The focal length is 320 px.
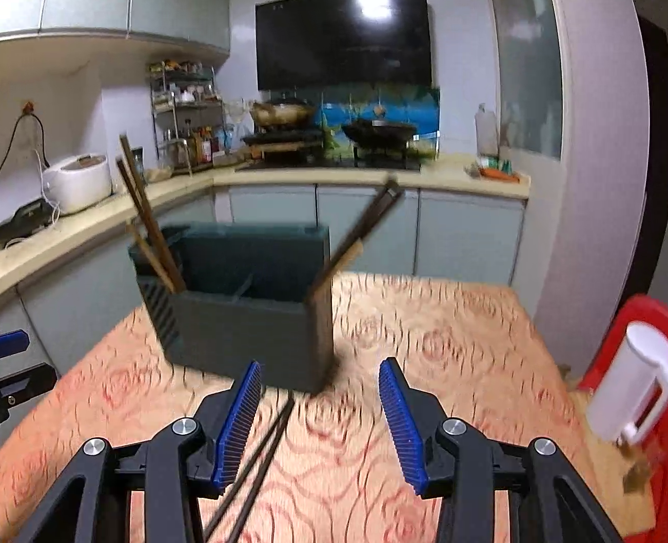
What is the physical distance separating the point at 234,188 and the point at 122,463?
123.9 centimetres

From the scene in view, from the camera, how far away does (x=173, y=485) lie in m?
0.051

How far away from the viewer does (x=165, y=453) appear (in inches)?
2.39

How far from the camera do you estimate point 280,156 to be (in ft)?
4.350

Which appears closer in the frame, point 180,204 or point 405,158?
point 180,204

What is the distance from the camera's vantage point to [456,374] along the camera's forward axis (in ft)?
1.102

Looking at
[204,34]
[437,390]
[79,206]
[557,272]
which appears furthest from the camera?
[204,34]

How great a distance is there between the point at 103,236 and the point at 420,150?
1402mm

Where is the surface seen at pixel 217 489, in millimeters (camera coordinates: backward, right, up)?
(-59, -27, -52)

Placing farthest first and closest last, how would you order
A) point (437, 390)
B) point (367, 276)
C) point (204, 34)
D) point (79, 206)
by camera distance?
point (204, 34) → point (79, 206) → point (367, 276) → point (437, 390)

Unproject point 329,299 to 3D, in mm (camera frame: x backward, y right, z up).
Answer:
(-325, -4, -29)

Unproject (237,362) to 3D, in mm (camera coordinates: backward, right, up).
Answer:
(-319, -103, -97)

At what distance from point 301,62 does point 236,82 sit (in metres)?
0.453

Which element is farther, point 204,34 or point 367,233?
point 204,34

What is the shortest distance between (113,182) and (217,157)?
53.7cm

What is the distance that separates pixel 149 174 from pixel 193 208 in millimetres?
349

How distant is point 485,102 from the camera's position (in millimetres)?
1264

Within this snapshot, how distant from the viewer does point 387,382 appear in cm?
10.9

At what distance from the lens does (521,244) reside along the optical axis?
981 mm

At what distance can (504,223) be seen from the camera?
0.982 m

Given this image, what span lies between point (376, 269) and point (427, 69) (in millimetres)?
956

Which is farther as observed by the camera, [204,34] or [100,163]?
[204,34]

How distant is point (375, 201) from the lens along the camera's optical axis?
0.687 ft
